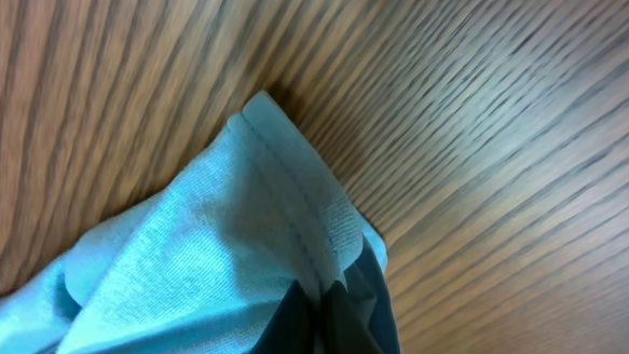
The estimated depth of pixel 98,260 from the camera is 137 millimetres.
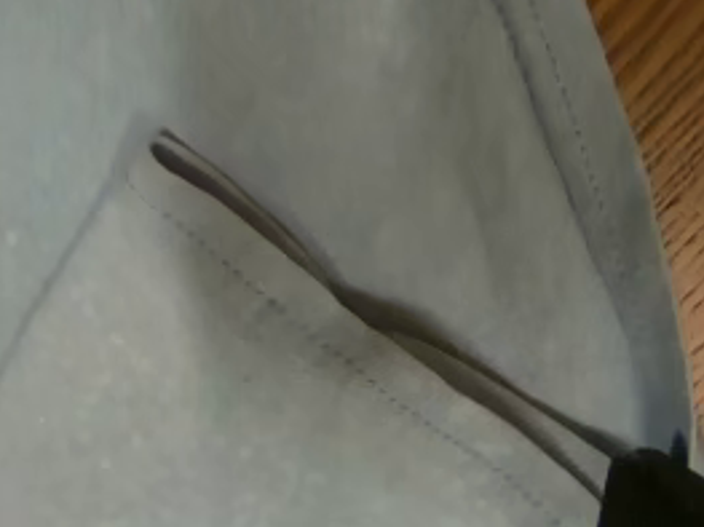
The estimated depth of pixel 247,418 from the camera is 196 millimetres.
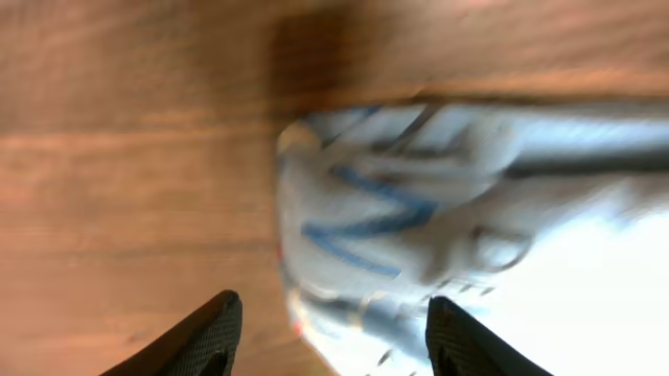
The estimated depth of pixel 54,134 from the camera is 144 millimetres.
